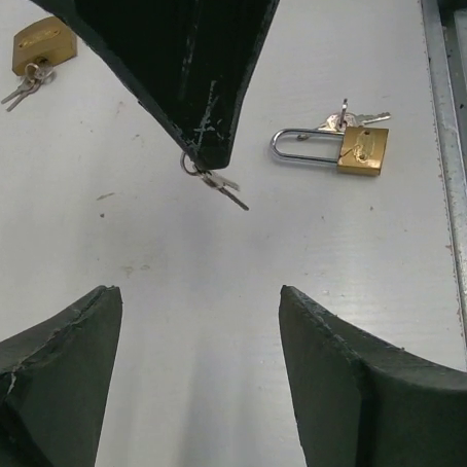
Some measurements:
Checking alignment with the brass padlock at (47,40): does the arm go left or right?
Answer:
left
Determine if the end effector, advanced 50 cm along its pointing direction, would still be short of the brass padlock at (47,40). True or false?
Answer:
False
